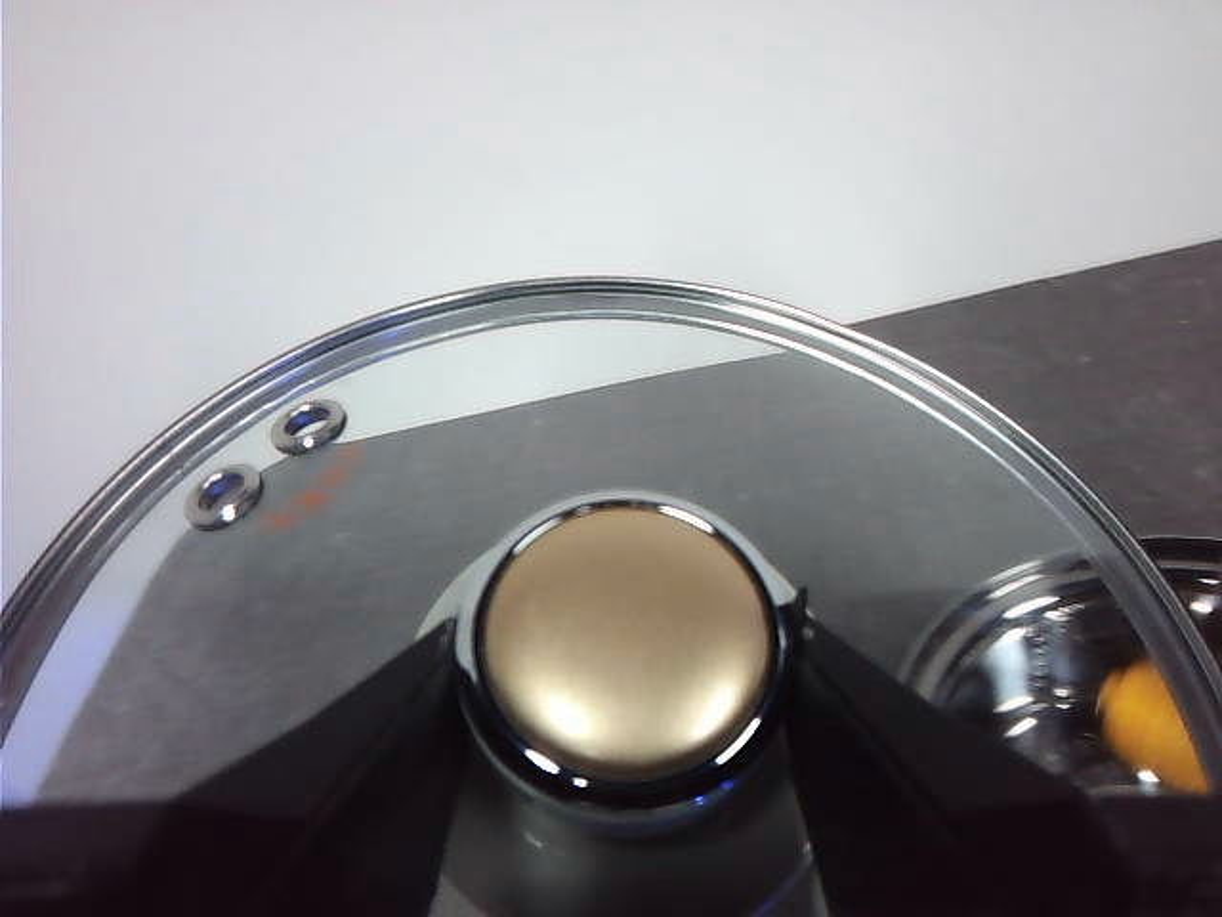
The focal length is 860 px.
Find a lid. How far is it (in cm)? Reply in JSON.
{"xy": [527, 545], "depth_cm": 11.5}
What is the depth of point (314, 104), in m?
0.69
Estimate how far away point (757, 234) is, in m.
0.77
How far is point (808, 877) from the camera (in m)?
0.12
